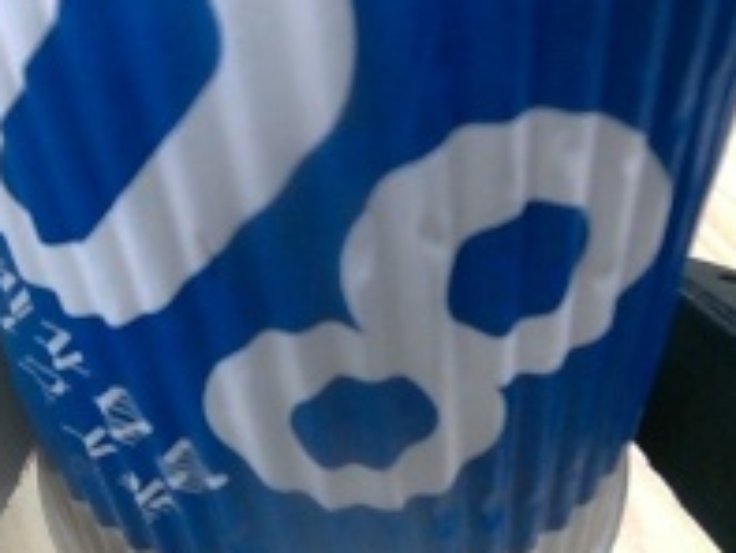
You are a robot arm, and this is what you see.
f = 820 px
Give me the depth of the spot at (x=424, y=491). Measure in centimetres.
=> approximately 6.5 cm
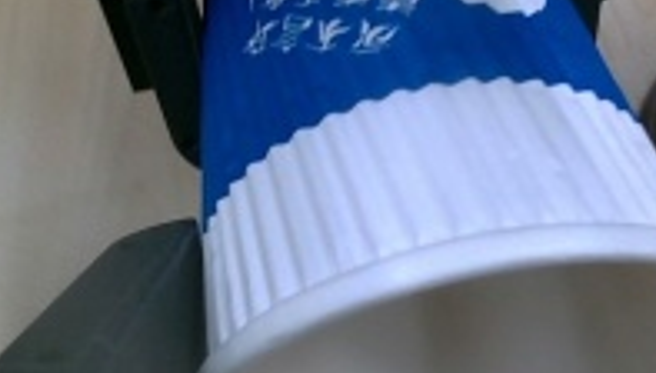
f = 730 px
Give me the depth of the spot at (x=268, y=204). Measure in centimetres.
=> approximately 7.6 cm
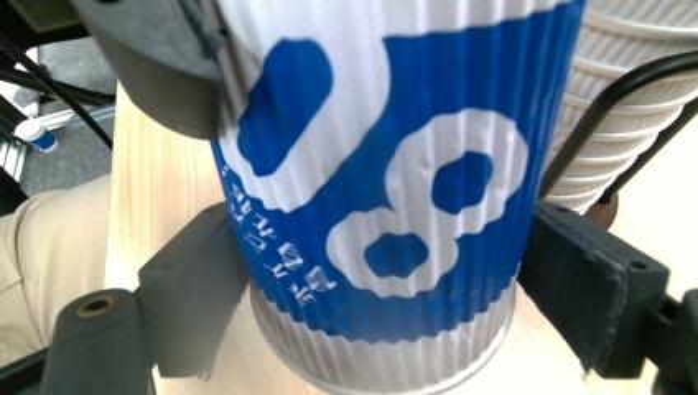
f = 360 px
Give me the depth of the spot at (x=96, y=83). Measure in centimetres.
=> approximately 134.5 cm
